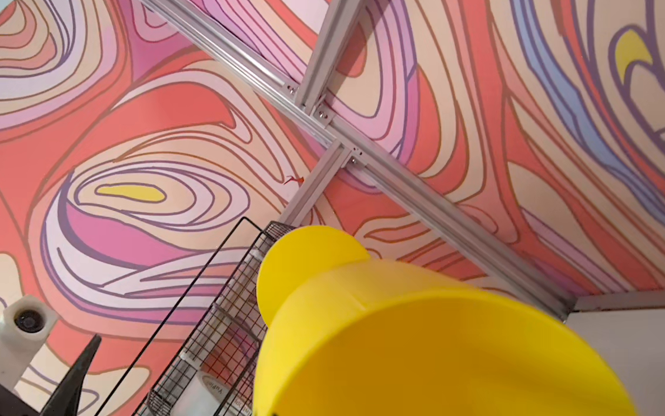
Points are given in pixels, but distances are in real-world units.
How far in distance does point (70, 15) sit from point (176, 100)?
226mm

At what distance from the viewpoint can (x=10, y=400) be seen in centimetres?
20.4

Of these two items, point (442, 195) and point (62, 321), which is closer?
point (62, 321)

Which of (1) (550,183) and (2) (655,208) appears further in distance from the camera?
(1) (550,183)

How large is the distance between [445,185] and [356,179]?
0.13m

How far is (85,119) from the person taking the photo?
540 mm

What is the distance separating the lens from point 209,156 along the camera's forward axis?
1.910 ft

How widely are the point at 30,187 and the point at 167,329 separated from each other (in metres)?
0.28

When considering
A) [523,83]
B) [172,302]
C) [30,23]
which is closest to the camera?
[523,83]

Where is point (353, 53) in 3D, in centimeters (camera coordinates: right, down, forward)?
(2.1, -18.5, 52.6)

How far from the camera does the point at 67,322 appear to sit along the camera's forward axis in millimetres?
468

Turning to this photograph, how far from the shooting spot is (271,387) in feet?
0.28

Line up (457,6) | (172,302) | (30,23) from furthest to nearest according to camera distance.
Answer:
(30,23) > (172,302) > (457,6)

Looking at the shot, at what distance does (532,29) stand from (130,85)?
522mm

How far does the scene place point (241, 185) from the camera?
586 millimetres

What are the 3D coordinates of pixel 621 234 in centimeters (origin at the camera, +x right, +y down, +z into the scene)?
(31.0, 2.8, 51.5)

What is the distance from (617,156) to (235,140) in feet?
1.47

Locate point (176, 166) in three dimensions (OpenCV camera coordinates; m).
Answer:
(-0.237, -0.058, 0.563)

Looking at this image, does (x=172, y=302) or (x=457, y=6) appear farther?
(x=172, y=302)

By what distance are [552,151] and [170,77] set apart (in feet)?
1.70

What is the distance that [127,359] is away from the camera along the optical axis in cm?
47.8

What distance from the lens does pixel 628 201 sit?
0.48 m

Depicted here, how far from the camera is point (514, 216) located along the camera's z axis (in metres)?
0.59
